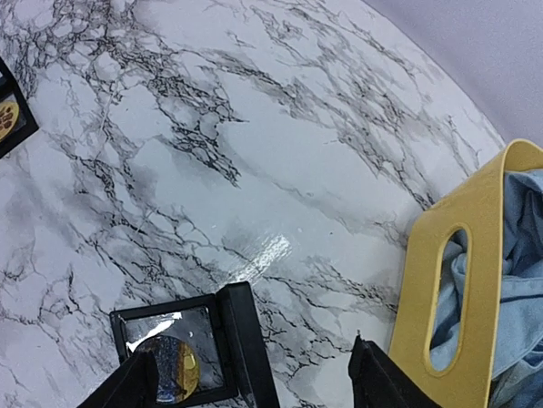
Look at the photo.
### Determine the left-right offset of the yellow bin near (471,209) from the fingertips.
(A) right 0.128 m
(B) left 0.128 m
(A)

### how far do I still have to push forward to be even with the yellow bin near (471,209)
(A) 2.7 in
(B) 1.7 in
(A)

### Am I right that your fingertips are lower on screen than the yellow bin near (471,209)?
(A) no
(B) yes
(B)

